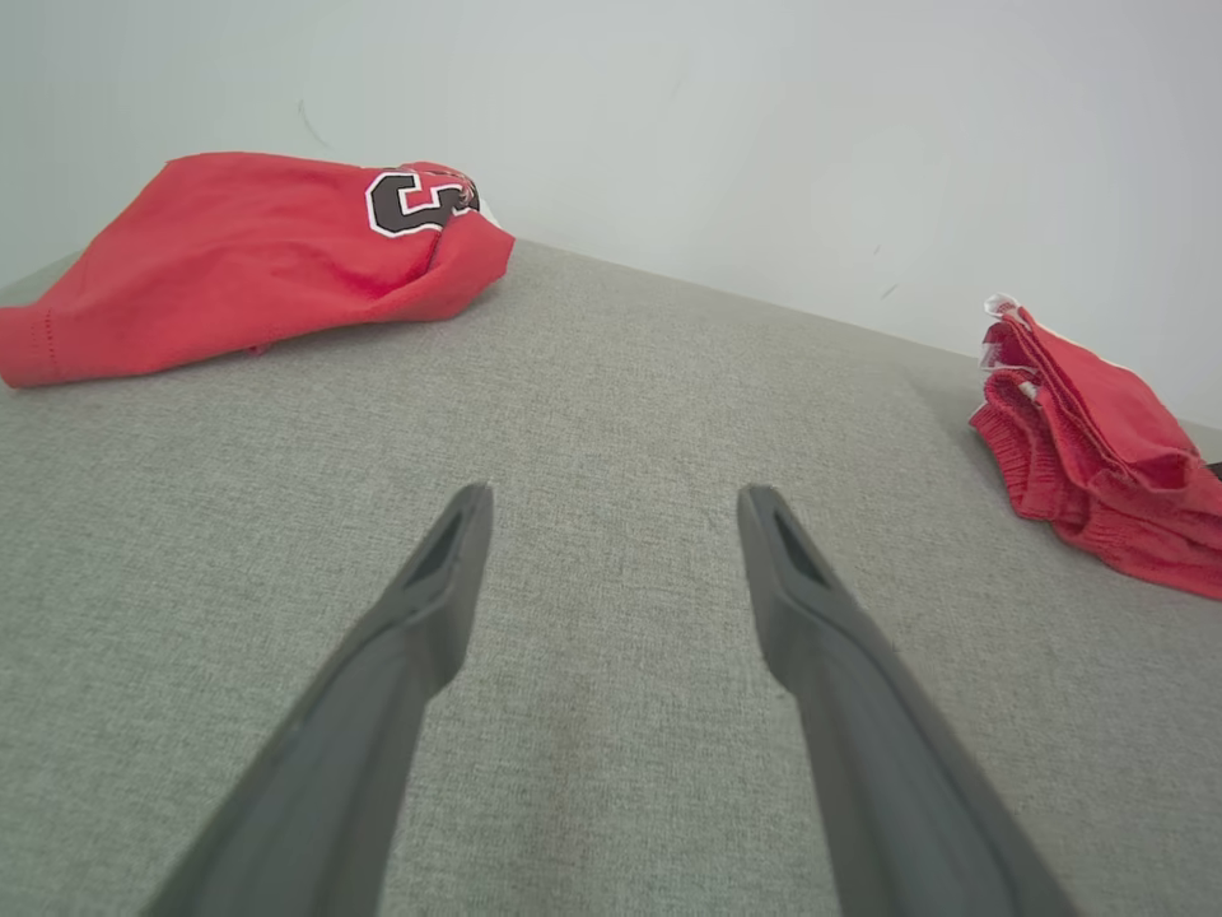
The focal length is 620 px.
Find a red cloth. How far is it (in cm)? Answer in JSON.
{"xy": [265, 250], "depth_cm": 26.3}
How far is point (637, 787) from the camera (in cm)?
16.7
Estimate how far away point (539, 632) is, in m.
0.190
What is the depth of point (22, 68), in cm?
50.3
